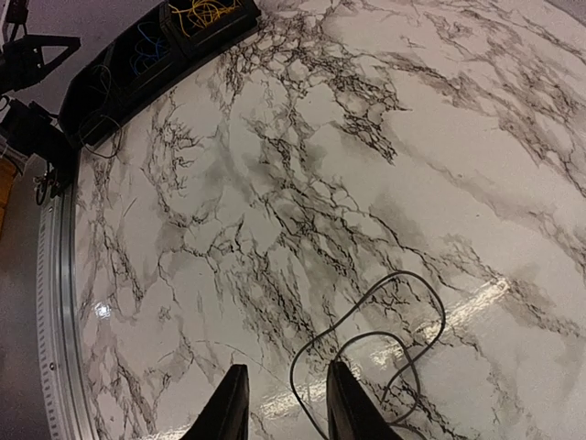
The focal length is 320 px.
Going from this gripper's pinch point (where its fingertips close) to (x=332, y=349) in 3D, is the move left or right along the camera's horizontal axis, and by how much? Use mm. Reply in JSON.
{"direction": "right", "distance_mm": 31}

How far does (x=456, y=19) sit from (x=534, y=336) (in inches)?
12.80

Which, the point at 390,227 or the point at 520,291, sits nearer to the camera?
the point at 520,291

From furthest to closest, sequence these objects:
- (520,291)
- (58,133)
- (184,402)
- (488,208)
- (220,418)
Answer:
(58,133) → (184,402) → (488,208) → (520,291) → (220,418)

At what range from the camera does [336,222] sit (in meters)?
0.237

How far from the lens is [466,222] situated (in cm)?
19.7

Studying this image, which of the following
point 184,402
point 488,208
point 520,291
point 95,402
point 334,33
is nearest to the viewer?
point 520,291

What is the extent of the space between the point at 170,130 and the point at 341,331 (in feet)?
1.034

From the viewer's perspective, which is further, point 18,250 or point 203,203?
point 18,250

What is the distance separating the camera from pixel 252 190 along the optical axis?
0.281 meters

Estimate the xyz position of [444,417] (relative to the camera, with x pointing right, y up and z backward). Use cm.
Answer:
(9.9, -12.5, -15.3)

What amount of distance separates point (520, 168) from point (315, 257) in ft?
0.572

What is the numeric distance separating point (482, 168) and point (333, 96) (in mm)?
155

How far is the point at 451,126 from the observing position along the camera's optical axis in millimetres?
228

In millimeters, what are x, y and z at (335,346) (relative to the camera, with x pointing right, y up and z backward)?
(34, -87, -200)

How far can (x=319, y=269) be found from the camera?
22.7 centimetres

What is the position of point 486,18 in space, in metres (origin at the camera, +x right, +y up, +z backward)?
(0.227, 0.224, -0.256)

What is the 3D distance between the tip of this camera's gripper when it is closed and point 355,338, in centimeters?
11.5

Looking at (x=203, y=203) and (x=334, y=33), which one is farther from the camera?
(x=334, y=33)

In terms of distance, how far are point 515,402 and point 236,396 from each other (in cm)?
18.0

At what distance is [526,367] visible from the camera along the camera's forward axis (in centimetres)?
14.3

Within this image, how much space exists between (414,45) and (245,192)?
0.760 feet

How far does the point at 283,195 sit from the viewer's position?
266 millimetres

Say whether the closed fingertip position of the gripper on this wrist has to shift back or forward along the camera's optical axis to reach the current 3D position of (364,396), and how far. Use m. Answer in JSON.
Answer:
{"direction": "back", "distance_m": 0.022}

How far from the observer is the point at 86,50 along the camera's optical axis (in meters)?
0.553

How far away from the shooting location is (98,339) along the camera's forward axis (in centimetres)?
28.8

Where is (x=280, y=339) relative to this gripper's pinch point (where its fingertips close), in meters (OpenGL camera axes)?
(-0.004, -0.036, -0.123)
